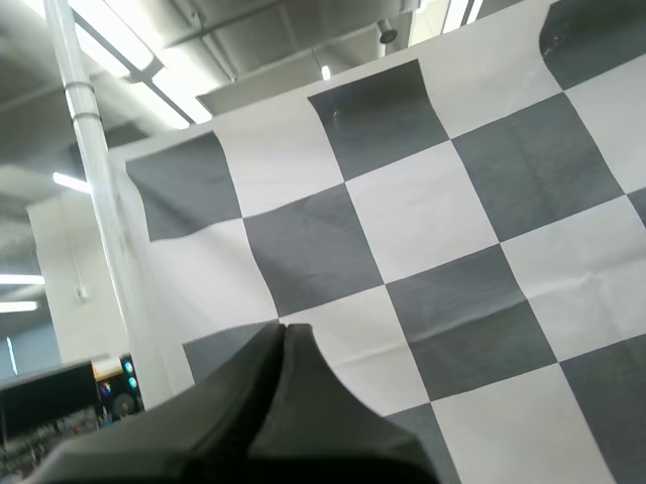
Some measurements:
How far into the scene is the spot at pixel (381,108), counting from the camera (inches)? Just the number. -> 22.4
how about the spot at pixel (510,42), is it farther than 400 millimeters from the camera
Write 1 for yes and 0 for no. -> 1
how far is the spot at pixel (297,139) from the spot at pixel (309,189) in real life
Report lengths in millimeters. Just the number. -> 81
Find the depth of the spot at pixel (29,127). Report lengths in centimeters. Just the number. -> 252.7
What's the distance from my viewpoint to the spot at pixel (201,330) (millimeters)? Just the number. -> 557
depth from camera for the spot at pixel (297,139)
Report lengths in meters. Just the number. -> 0.589
